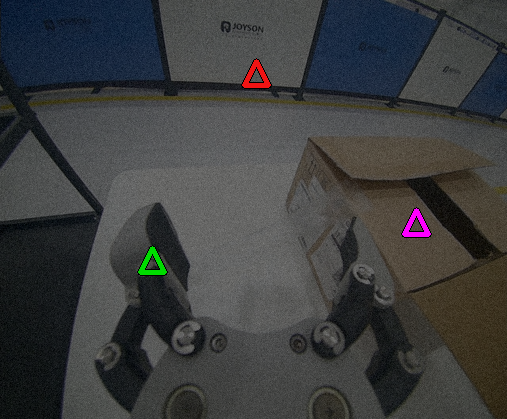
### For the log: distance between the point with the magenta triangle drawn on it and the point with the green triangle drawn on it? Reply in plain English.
The segment joining the point with the magenta triangle drawn on it and the point with the green triangle drawn on it has a length of 26.4 centimeters.

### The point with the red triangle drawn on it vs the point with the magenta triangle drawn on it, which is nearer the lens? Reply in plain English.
Of the point with the red triangle drawn on it and the point with the magenta triangle drawn on it, the one in front from the camera's view is the point with the magenta triangle drawn on it.

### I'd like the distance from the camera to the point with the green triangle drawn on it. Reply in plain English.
The range from the camera to the point with the green triangle drawn on it is 7.7 centimeters.

